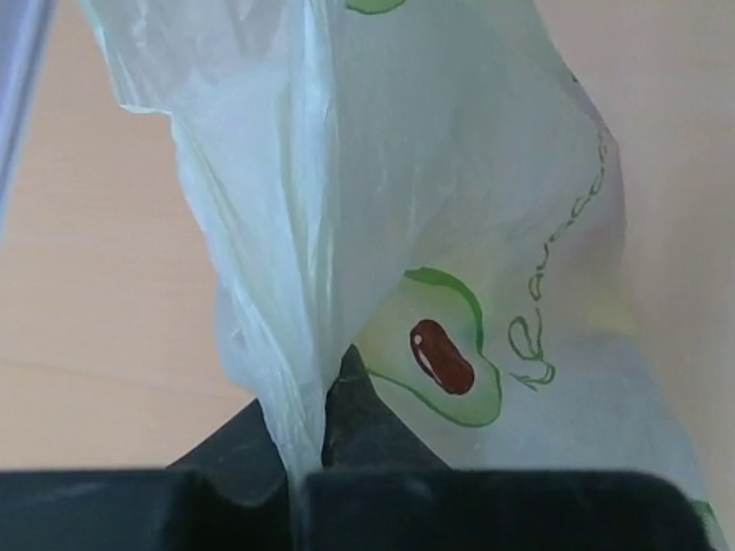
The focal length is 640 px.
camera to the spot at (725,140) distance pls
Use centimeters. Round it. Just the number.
37
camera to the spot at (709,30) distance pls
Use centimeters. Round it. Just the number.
38
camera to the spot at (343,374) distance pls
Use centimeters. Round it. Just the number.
12
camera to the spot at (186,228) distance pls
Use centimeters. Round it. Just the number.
47
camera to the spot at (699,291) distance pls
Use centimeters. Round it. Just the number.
35
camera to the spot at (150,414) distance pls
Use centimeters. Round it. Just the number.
45
